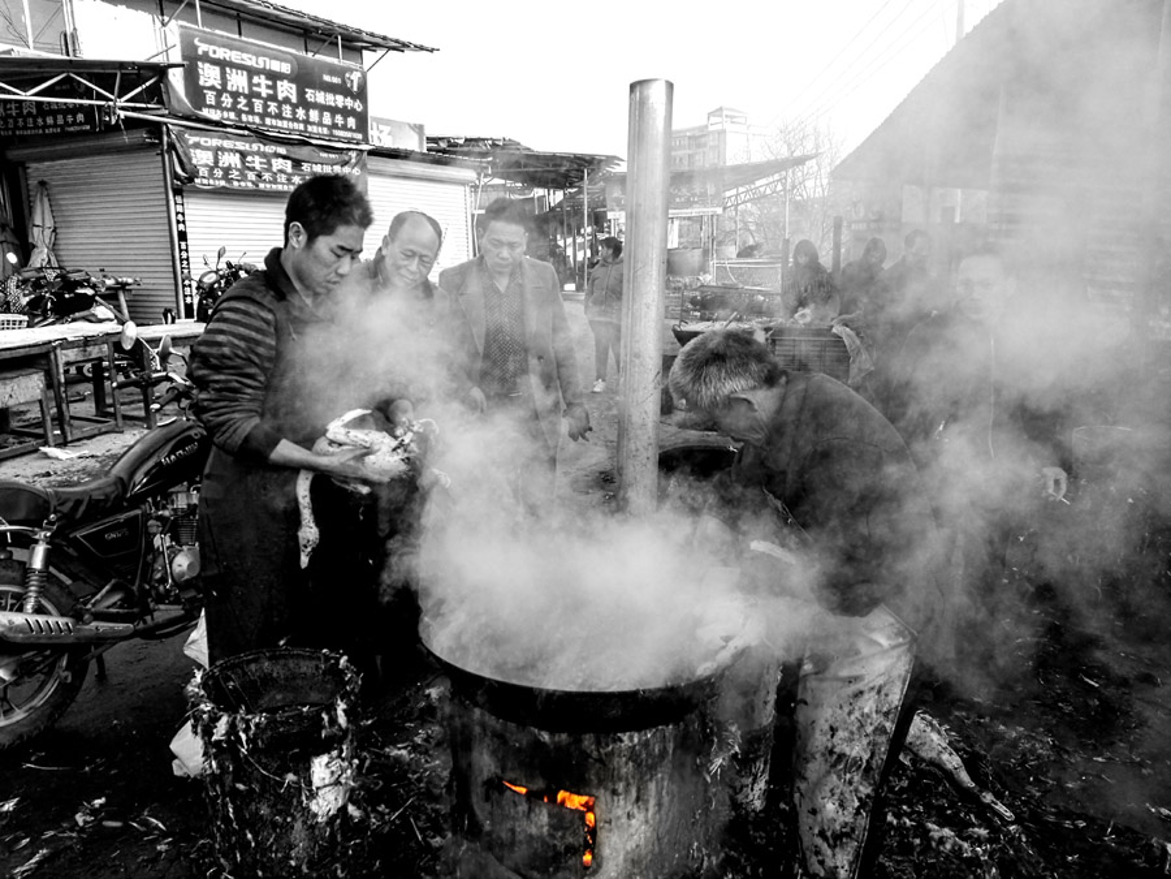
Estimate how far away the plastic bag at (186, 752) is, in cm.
317.4
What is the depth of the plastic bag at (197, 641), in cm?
328.9
